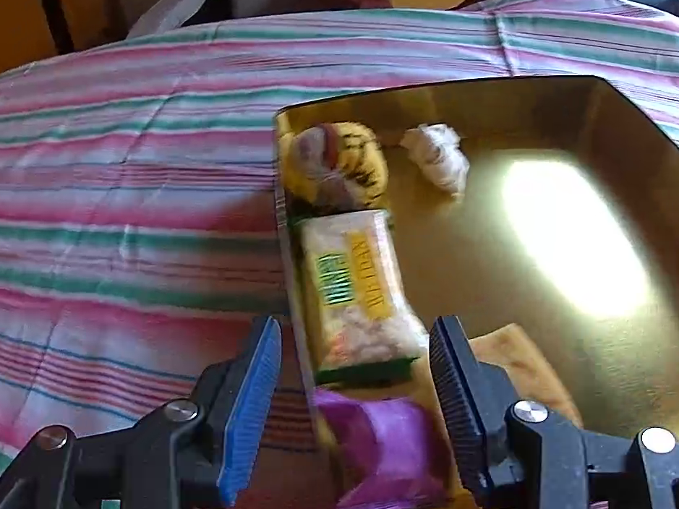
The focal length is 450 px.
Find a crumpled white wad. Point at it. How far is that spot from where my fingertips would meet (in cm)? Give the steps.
Where the fingertips would meet: pixel (353, 323), depth ~ 13.1 cm
Crumpled white wad: pixel (437, 155), depth ~ 28.0 cm
Ahead = object depth - fingertip depth = 28.0 - 13.1 = 14.9 cm
Right of the fingertips ~ 5.3 cm
Down from the fingertips ~ -6.8 cm
Distance = sqrt(ahead**2 + right**2 + down**2) = sqrt(14.9**2 + 5.3**2 + (-6.8)**2) = 17.2 cm
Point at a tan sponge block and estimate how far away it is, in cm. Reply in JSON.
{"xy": [523, 369], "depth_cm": 18.1}
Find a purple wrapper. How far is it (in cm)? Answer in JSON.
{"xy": [390, 448], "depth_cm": 14.9}
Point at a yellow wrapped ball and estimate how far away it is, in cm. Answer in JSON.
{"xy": [339, 166], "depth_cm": 26.4}
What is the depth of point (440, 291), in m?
0.25
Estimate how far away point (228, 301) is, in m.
0.25
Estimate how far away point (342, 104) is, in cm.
31.2
